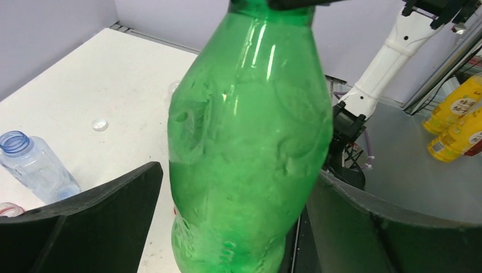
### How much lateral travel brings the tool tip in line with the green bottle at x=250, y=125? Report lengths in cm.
About 0.9 centimeters right, I think.

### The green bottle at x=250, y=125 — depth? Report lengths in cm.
I'd estimate 7.6 centimeters.

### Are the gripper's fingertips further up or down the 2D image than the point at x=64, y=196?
The gripper's fingertips are further up in the 2D image.

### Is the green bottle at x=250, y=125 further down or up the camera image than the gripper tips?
The green bottle at x=250, y=125 is further up in the camera image.

